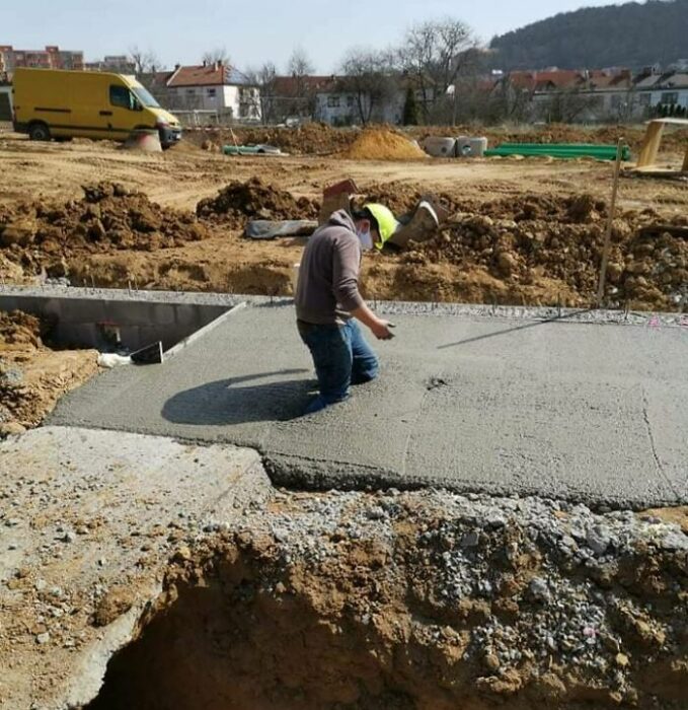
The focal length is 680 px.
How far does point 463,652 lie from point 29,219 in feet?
34.4

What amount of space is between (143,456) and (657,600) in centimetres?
320

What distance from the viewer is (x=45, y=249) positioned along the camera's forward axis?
1080 cm

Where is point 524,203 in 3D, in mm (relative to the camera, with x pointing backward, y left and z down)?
(-11133, -2972, -2496)

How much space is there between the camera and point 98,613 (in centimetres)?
333

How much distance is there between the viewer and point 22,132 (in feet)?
77.4

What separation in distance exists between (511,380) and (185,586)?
3.01 meters

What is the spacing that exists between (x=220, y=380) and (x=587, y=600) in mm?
3367

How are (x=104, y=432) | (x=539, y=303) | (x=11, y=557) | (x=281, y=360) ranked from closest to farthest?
(x=11, y=557)
(x=104, y=432)
(x=281, y=360)
(x=539, y=303)

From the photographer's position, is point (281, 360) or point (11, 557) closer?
point (11, 557)

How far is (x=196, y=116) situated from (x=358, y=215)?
35.5 meters

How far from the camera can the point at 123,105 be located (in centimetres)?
2294

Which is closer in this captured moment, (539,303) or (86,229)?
(539,303)

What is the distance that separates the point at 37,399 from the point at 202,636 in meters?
2.64

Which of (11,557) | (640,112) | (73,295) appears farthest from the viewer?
(640,112)

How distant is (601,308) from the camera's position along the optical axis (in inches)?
279

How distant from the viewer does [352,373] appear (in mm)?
5438

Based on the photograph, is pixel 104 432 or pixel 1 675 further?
pixel 104 432

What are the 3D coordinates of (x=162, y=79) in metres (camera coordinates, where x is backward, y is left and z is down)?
(-74.44, 19.98, -30.31)

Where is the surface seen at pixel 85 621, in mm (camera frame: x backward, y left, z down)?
(-3303, 1263, 1300)

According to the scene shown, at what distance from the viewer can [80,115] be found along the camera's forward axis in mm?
23031

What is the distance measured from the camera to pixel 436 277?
30.8 feet

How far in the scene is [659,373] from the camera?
214 inches
